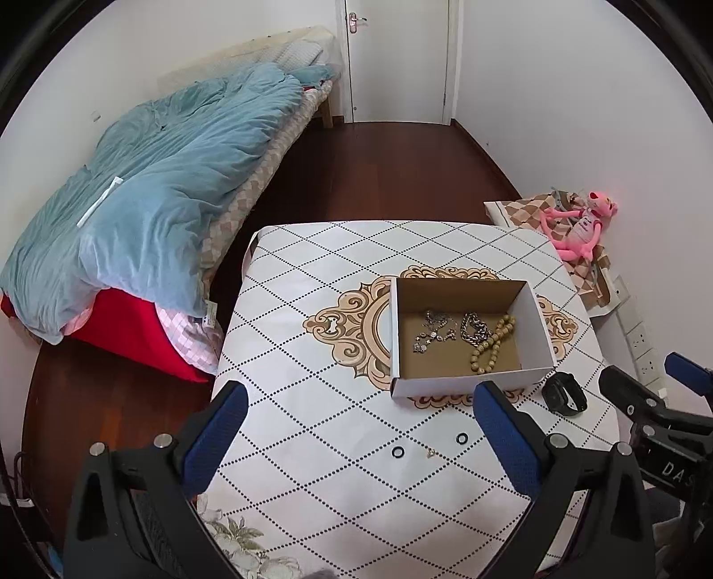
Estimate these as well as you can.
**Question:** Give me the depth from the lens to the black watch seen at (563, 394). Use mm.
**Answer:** About 246 mm.

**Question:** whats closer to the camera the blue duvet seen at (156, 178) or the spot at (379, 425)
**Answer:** The spot at (379, 425).

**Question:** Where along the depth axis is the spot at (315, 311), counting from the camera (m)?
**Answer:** About 0.369 m.

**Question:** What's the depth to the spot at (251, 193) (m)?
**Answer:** About 0.611 m.

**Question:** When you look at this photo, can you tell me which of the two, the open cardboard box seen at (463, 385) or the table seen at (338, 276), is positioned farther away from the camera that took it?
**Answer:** The table.

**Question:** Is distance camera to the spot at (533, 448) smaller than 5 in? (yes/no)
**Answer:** Yes.

